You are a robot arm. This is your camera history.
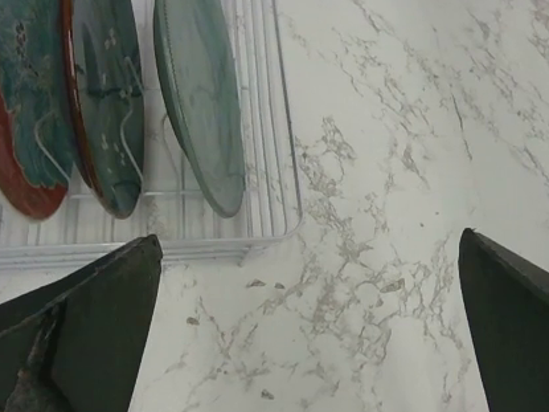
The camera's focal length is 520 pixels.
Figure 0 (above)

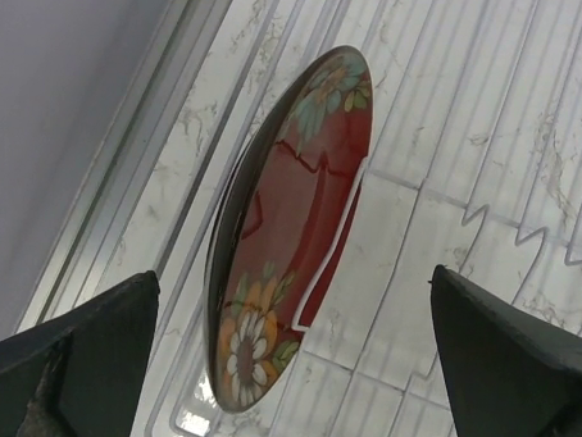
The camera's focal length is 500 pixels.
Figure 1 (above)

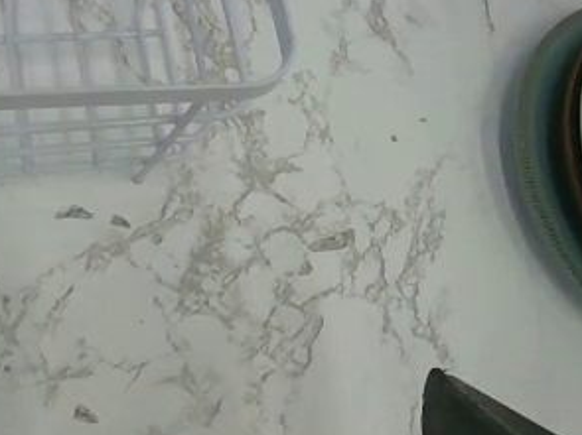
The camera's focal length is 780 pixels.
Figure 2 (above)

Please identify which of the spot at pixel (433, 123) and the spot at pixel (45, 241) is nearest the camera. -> the spot at pixel (45, 241)
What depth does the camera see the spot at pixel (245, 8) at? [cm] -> 42.0 cm
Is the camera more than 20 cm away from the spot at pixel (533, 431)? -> no
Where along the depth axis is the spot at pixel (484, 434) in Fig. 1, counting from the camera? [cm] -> 10.5 cm
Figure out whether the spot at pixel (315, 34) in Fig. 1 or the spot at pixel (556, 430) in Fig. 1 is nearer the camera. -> the spot at pixel (556, 430) in Fig. 1
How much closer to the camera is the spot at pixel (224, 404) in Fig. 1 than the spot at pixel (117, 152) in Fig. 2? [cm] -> 18.2 cm
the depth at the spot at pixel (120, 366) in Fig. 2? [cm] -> 32.9 cm
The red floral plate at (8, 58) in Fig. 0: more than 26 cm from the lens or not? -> yes
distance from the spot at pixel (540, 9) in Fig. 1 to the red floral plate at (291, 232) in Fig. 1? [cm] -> 23.7 cm
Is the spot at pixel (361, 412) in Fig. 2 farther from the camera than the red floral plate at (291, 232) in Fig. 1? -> yes
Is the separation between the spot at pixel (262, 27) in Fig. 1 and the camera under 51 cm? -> yes
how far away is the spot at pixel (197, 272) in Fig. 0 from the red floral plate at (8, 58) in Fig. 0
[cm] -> 22.0 cm
